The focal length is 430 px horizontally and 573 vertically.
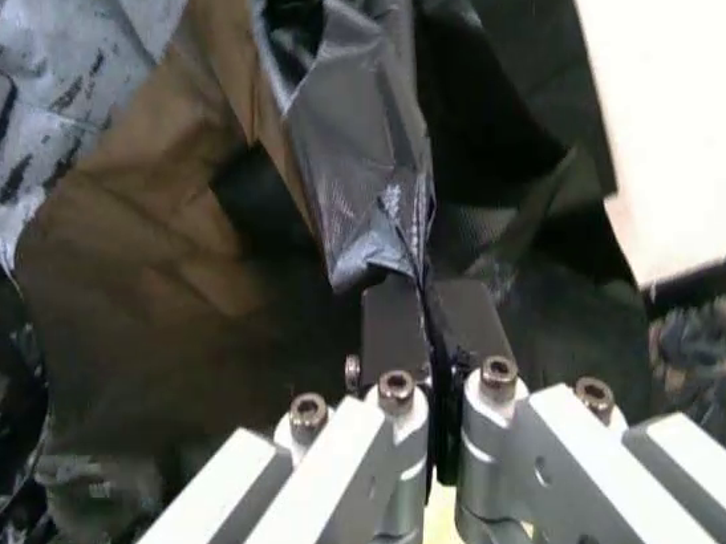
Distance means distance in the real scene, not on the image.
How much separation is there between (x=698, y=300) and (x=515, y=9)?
0.40m

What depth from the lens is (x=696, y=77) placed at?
39.4 cm

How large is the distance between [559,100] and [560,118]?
0.047ft

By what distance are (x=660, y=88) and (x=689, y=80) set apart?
2.4 cm

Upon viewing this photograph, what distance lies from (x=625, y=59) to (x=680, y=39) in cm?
4.4

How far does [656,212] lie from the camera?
1.571 feet

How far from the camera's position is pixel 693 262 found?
51.1 centimetres

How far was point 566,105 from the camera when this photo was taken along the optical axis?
1.339ft

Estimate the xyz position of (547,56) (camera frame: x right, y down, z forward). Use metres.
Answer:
(0.170, -0.149, 0.389)

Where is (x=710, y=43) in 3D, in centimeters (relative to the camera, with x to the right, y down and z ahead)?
(31.3, -15.4, 37.7)

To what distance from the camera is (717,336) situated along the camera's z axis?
534 millimetres

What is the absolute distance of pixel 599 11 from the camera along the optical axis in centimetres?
38.1

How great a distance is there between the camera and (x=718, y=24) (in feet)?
1.21

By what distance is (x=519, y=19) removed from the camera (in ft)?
1.24

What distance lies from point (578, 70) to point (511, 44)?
2.58 inches

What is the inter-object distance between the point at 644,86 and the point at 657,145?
0.188 feet

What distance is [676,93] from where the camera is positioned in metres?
0.41

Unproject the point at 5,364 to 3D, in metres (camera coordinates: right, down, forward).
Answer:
(-0.518, 0.100, 0.631)
